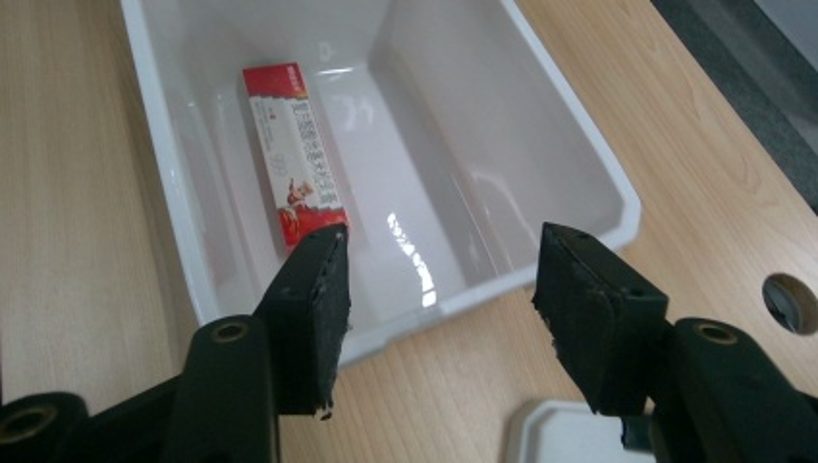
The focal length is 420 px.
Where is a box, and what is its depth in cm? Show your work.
Pixel: (294, 145)
Edge pixels: (266, 160), (324, 145)
Apparent size = sqrt((324 - 266)**2 + (160 - 145)**2) = 60 px
Physical size ~ 3.9 cm
Depth = focal length * physical size / apparent size = 420 * 3.9 / 60 = 27.3 cm
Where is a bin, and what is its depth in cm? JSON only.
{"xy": [618, 207], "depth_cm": 18.0}
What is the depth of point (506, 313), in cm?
28.5
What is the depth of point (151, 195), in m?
0.278
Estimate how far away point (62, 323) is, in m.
0.242
